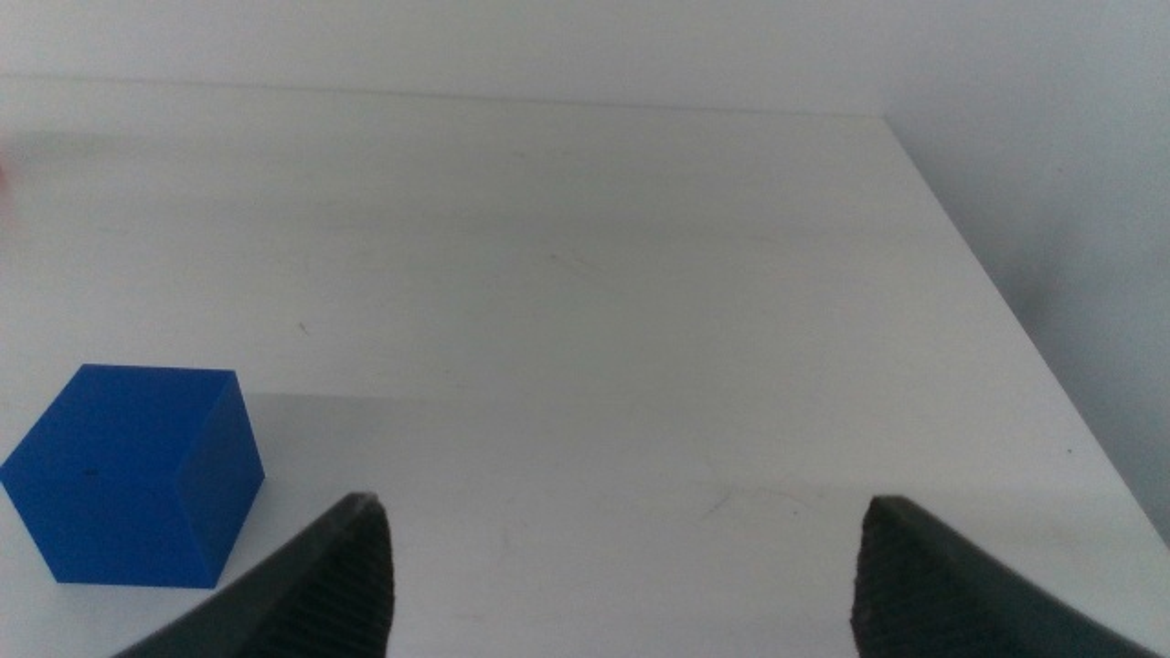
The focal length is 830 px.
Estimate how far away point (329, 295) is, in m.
0.407
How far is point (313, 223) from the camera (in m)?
0.461
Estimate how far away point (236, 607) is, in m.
0.083
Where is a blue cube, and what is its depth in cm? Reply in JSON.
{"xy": [134, 477], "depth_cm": 23.9}
